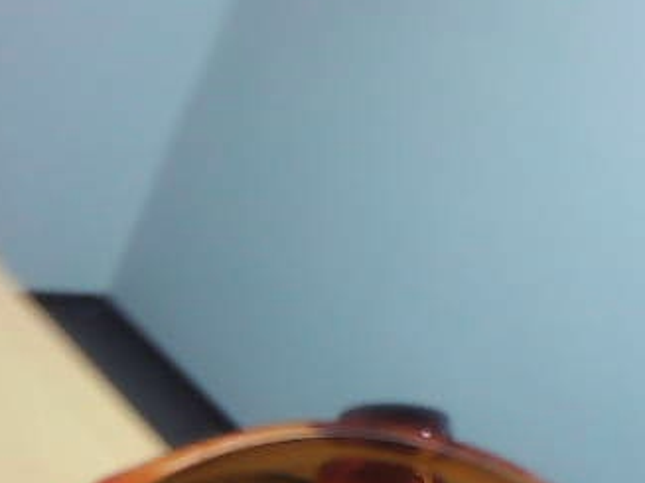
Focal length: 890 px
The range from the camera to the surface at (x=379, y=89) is 2146 mm.
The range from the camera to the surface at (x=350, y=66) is 2219 mm.
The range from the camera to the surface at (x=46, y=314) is 2607 mm.
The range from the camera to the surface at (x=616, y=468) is 1618 mm.
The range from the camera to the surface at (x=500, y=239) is 1866 mm.
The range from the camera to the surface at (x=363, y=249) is 2118 mm.
